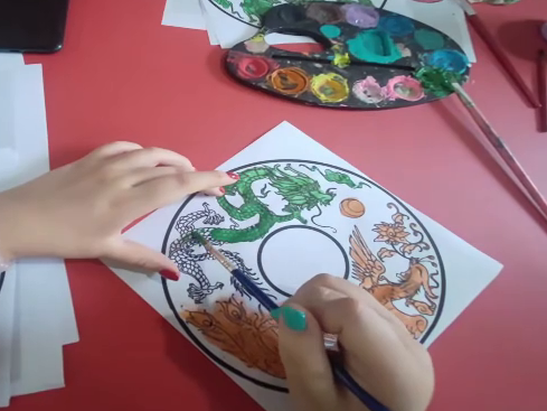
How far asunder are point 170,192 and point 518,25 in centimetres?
43.3

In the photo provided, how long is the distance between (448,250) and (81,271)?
0.258m

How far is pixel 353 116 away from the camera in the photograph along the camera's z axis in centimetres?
31.6

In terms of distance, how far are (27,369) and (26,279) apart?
64mm

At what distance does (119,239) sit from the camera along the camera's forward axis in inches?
8.11

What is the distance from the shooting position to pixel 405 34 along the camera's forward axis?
35.2 centimetres

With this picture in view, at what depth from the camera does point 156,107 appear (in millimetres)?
255

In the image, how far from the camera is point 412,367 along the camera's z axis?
0.582 feet

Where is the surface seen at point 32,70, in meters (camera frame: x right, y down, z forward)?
(-0.185, -0.141, 0.221)

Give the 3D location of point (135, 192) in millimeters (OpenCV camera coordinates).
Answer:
(-76, -8, 189)

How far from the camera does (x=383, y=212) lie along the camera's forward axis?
30.5cm

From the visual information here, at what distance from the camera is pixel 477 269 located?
0.317m

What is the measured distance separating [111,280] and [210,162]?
0.130 metres

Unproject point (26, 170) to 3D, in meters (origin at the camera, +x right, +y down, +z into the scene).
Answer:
(-0.170, -0.029, 0.210)

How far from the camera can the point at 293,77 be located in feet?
0.987

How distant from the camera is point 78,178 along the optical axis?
19.0 centimetres

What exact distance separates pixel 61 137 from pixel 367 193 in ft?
0.781

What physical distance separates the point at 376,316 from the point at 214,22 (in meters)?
0.313
